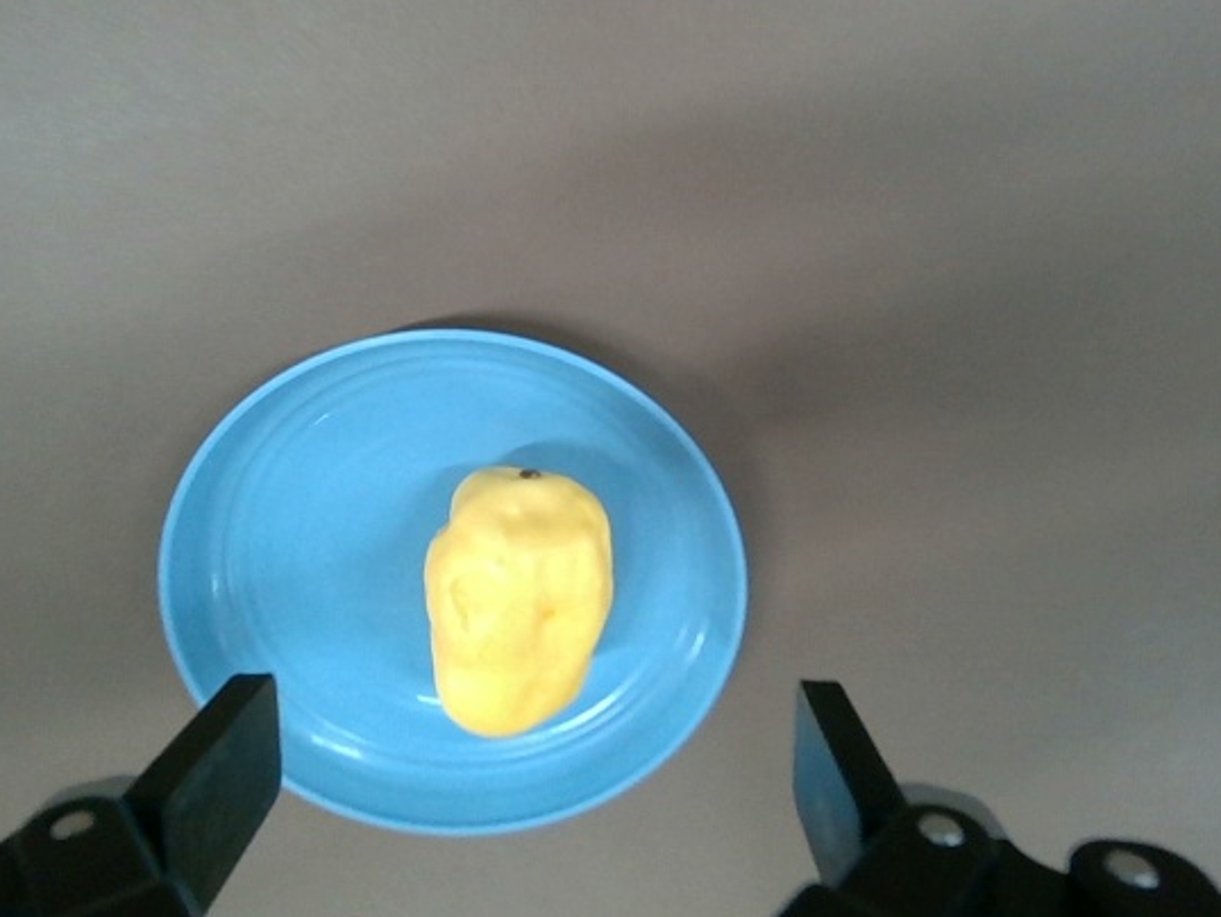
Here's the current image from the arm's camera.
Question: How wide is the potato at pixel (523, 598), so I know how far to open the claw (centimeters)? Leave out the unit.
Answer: 5.7

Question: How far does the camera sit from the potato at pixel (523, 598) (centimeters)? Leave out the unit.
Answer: 26.5

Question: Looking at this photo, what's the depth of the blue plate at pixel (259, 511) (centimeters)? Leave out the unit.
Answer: 30.1

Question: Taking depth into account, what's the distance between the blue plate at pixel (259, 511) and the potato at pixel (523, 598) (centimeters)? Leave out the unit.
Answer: 10.2

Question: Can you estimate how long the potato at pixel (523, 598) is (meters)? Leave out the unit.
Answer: 0.085

